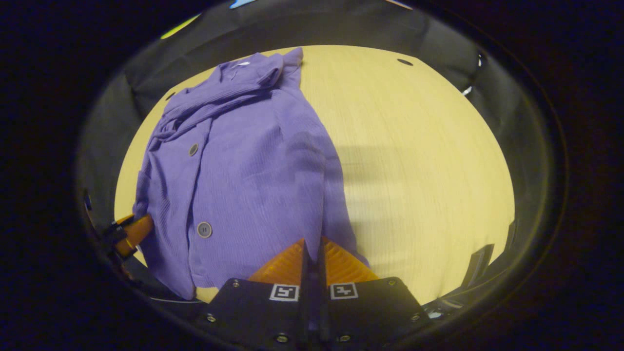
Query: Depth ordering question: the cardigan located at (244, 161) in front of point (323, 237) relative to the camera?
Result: No
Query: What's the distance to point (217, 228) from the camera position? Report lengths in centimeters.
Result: Its depth is about 14.4 cm.
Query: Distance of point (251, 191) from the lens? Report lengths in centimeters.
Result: About 15.7 cm from the camera.
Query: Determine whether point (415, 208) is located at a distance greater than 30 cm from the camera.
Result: No
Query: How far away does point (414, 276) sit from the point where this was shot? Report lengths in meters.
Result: Somewhere near 0.114 m.
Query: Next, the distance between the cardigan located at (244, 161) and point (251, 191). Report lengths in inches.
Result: Approximately 1.7 in.
